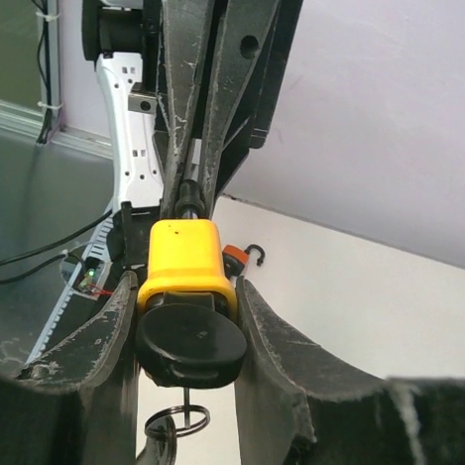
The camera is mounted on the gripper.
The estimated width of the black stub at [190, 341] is 2.5 centimetres.
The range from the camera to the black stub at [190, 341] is 9.5 centimetres.
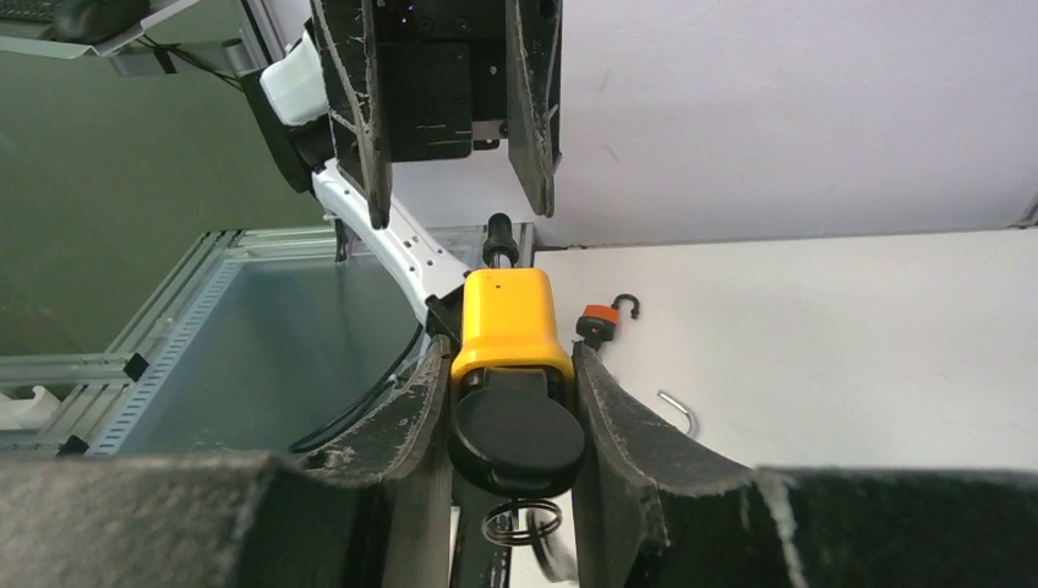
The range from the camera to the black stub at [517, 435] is 9.1 centimetres.
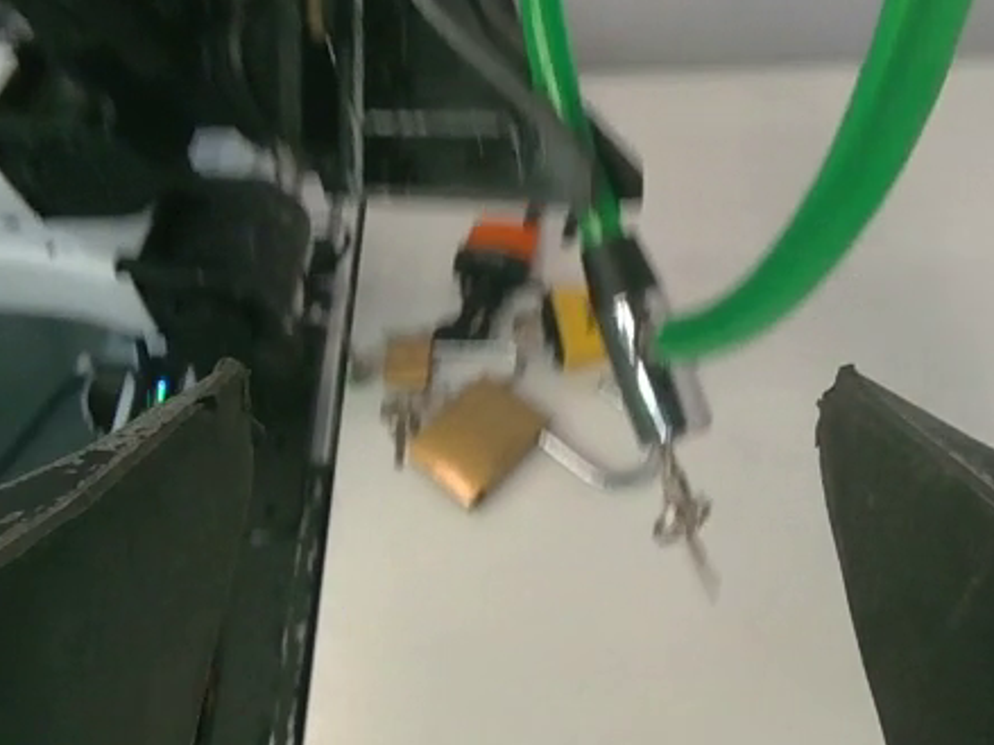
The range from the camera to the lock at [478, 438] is 53.2 centimetres.
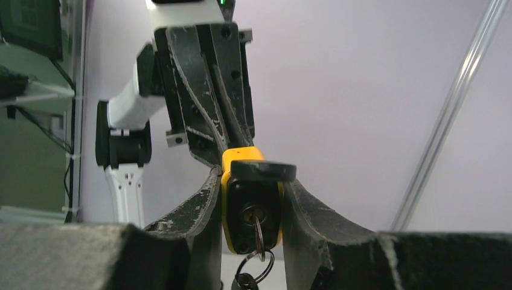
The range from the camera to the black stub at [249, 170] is 10.8 centimetres.
